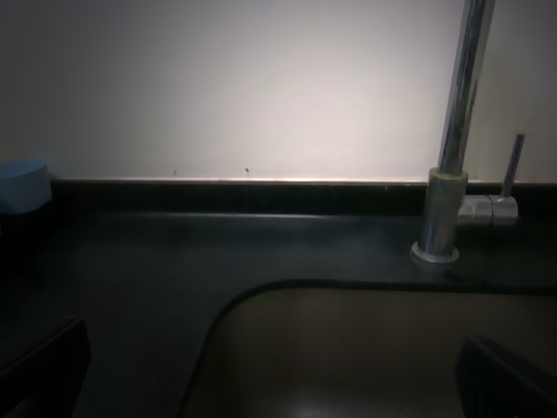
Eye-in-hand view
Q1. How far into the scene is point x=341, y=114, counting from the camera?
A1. 0.478m

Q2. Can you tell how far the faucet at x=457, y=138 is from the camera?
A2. 0.366m

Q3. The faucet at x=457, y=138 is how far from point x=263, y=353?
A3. 0.267m

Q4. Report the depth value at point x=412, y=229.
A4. 0.469m

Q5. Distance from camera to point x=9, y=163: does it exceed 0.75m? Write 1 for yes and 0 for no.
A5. 0

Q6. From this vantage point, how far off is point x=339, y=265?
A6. 0.405m

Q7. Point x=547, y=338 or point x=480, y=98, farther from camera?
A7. Point x=480, y=98

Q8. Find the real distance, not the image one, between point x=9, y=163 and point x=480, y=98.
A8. 0.607m

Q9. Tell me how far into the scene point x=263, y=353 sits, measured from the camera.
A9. 0.310m

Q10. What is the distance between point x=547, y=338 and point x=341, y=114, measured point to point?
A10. 0.314m

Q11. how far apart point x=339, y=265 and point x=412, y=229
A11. 0.124m

